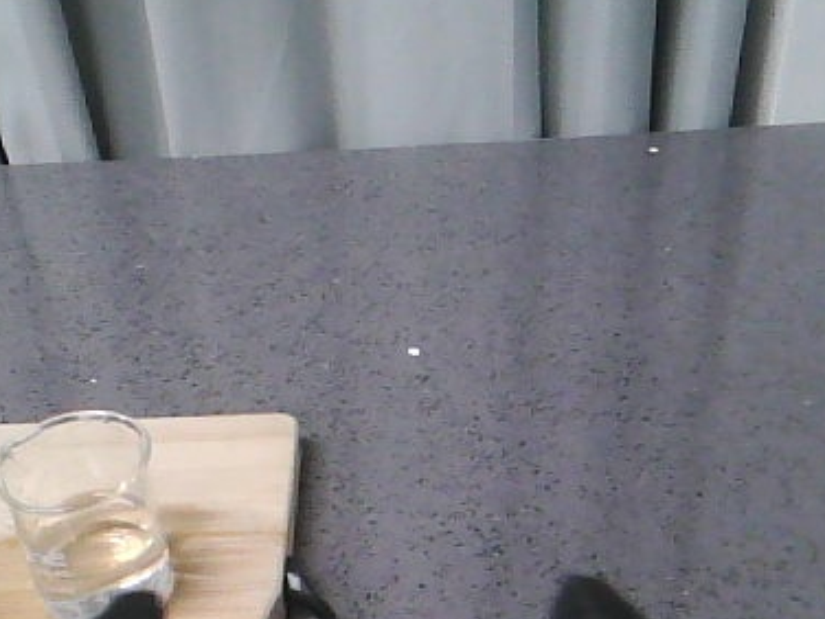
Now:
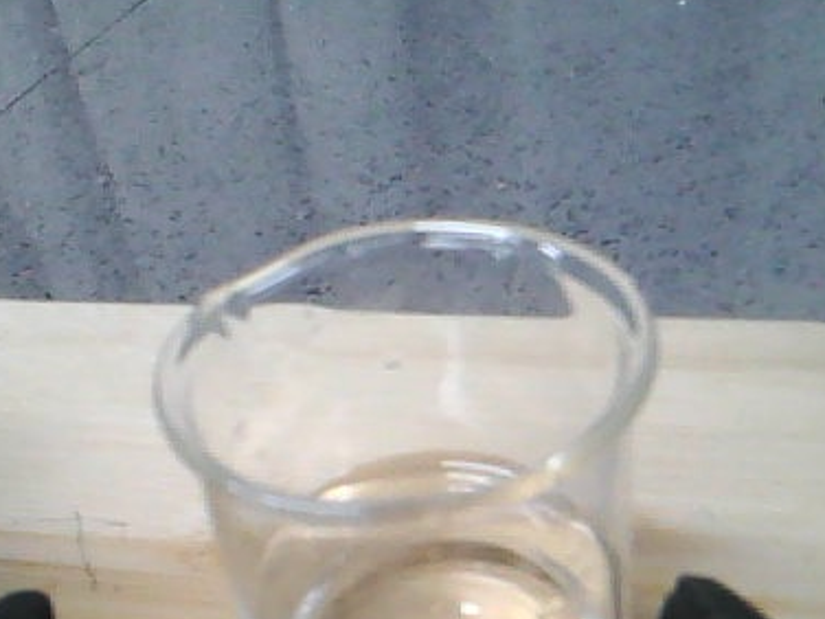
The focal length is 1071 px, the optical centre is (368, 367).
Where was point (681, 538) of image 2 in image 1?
[206, 512]
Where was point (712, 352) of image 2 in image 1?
[233, 431]
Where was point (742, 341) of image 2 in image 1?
[247, 425]
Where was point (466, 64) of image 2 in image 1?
[139, 243]
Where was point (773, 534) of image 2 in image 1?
[240, 508]
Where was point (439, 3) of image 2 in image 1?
[123, 190]
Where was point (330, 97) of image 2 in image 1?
[52, 270]
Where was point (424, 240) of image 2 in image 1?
[79, 422]
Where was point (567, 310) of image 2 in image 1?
[128, 441]
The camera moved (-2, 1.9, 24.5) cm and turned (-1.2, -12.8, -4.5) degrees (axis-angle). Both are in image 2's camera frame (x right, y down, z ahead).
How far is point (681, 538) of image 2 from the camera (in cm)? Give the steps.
In image 1: (206, 512)
Lens distortion: small
With the camera's turn undone = (206, 512) rotated by (1.2, 12.8, 4.5) degrees = (437, 484)
Disparity in x = 437 - 681 = -244 px
Pixels from centre = 437 - 368 = 69 px
Depth = (focal length × move right - pixels from centre × move ahead) / disparity = (1071 × (-2) - 69 × 24.5) / (-244) = (-2142 - 1690.5) / (-244) = -3832.5 / (-244) = 15.7 cm
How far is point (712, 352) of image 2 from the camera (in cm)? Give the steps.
In image 1: (233, 431)
Lens distortion: small
With the camera's turn undone = (233, 431) rotated by (1.2, 12.8, 4.5) degrees = (469, 407)
Disparity in x = 469 - 712 = -243 px
Pixels from centre = 469 - 368 = 101 px
Depth = (focal length × move right - pixels from centre × move ahead) / disparity = (1071 × (-2) - 101 × 24.5) / (-243) = (-2142 - 2474.5) / (-243) = -4616.5 / (-243) = 19.0 cm
